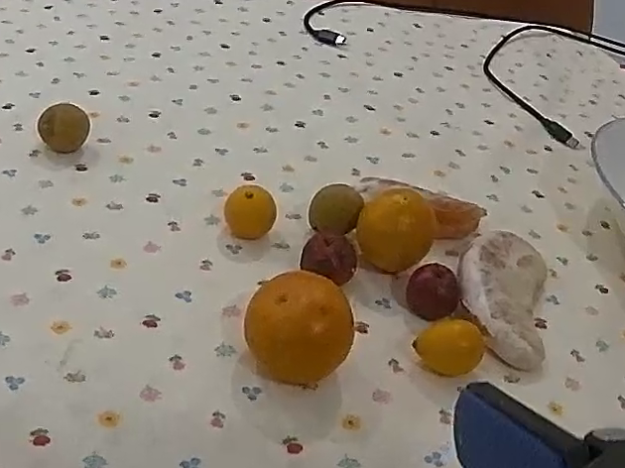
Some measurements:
Does the small orange fruit @ 298,314 measure wider than 2 cm across? Yes or no?
=> yes
